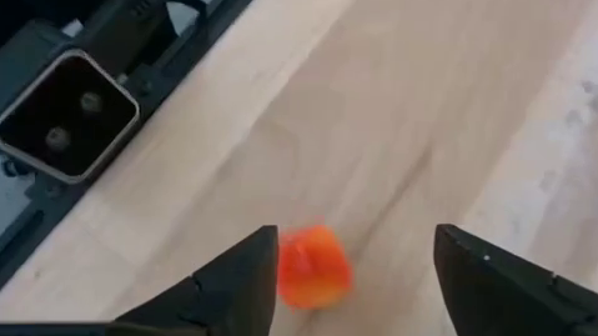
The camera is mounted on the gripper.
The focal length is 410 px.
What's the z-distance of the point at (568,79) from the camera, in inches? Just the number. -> 6.4
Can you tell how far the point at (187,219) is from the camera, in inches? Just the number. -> 6.6
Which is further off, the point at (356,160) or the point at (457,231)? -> point at (356,160)
